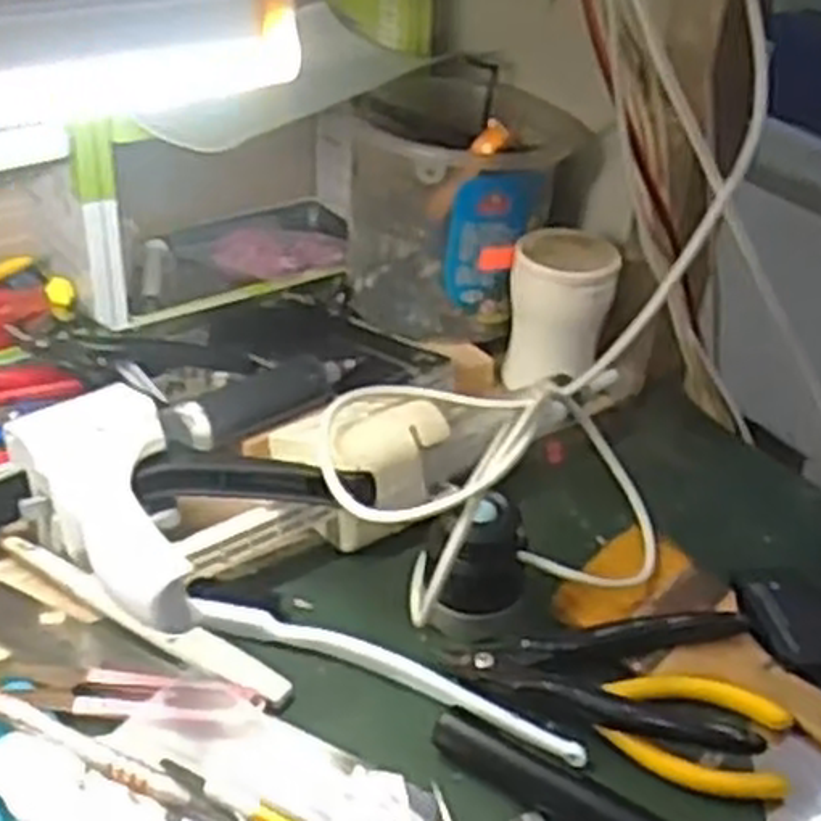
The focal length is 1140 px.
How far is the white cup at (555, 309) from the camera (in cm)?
61.2
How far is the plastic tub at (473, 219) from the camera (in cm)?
64.6
